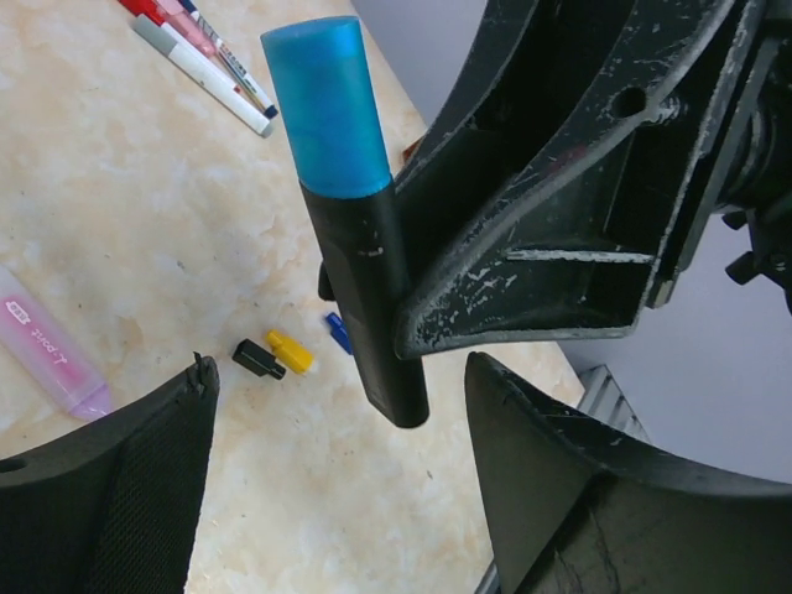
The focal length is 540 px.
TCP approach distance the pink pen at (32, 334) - 7 cm
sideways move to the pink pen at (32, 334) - 15 cm to the left
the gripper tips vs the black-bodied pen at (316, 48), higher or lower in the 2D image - lower
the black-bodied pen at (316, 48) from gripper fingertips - 8 cm
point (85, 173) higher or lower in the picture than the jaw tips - higher
